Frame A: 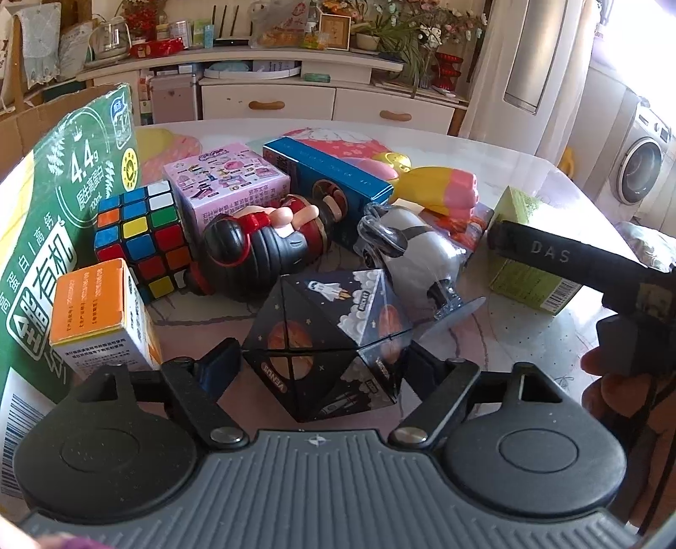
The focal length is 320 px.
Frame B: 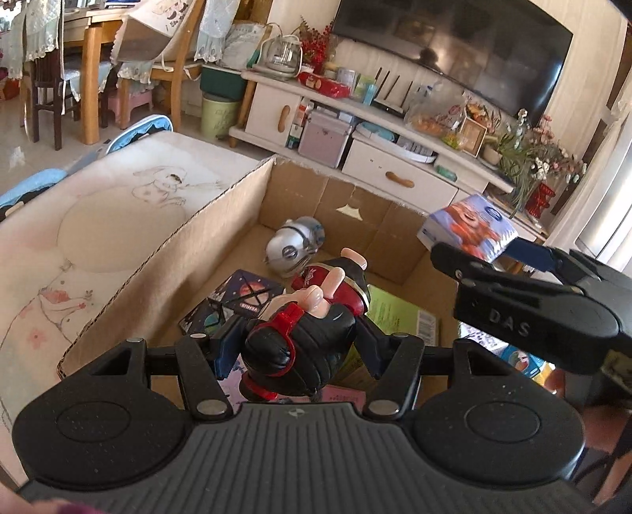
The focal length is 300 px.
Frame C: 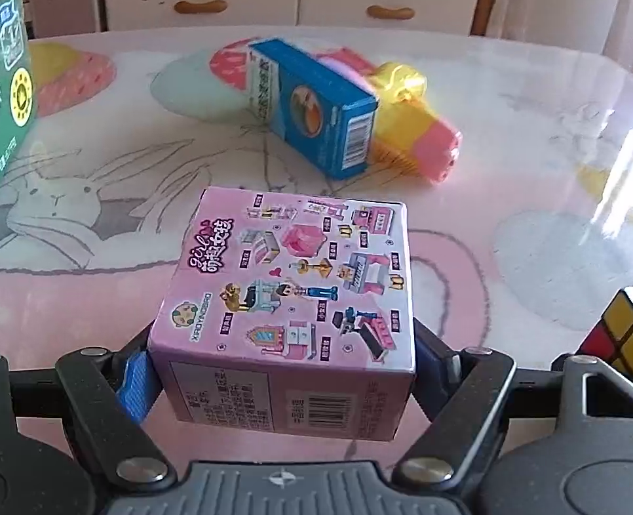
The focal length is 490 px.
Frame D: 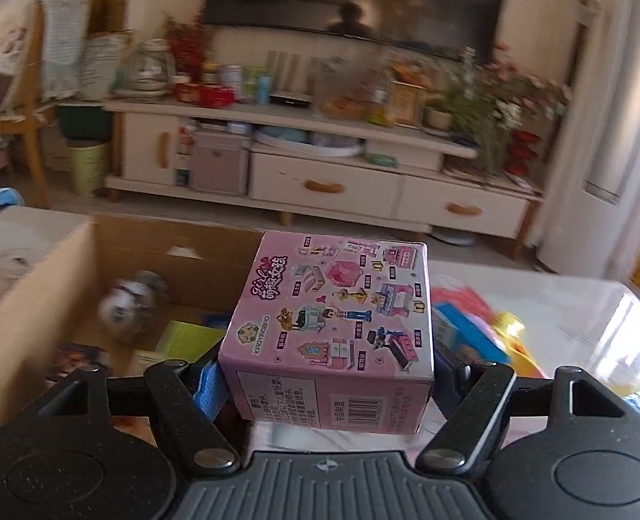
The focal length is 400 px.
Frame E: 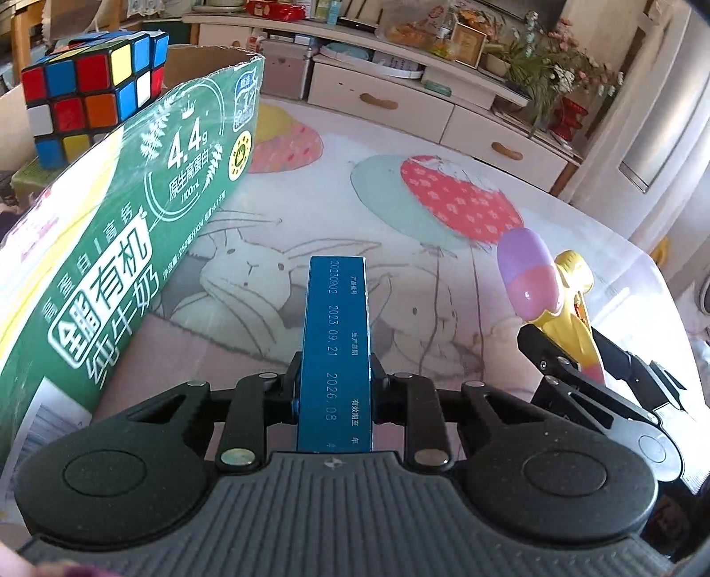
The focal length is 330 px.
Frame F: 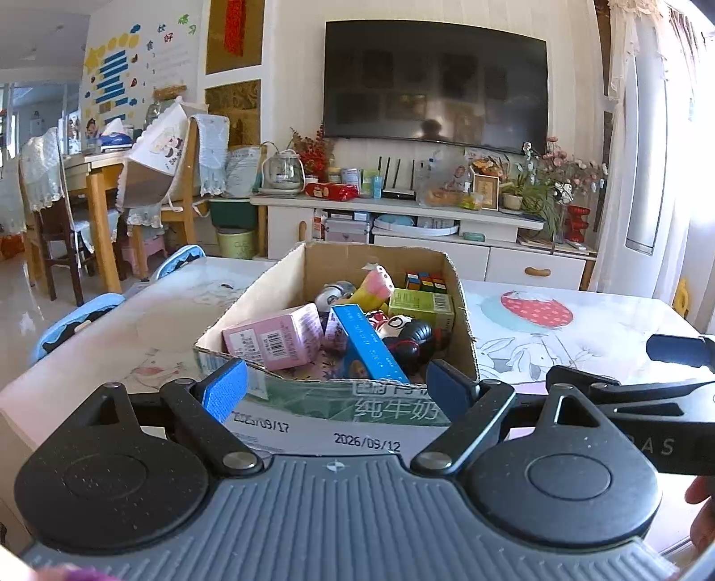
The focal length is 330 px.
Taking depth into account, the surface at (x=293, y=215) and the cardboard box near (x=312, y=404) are 138.8 centimeters apart.
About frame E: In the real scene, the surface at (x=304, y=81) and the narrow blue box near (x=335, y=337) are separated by 119.5 centimeters, point to point.
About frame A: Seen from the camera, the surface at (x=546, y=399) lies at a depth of 6.6 centimeters.
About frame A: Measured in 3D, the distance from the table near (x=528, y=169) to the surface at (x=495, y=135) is 96.9 centimeters.
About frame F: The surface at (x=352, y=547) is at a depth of 4.0 centimeters.
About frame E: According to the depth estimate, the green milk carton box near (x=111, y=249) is 10.6 centimeters from the camera.
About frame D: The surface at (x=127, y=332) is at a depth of 30.2 centimeters.
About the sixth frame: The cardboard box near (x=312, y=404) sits 19.3 centimeters from the camera.
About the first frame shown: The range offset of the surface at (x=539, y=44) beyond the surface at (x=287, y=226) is 59.2 centimeters.
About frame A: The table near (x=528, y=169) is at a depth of 35.4 centimeters.
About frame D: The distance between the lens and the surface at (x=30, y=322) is 24.5 centimeters.
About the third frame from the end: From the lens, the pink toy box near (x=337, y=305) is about 12.2 centimeters away.
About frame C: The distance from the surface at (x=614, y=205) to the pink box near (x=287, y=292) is 26.7 centimeters.
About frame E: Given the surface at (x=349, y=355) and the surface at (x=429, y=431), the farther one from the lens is the surface at (x=349, y=355).
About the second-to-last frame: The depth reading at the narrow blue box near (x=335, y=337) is 11.4 centimeters.
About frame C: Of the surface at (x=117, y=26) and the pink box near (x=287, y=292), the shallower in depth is the pink box near (x=287, y=292).
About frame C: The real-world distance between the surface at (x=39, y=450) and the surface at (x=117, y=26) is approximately 132.0 centimeters.
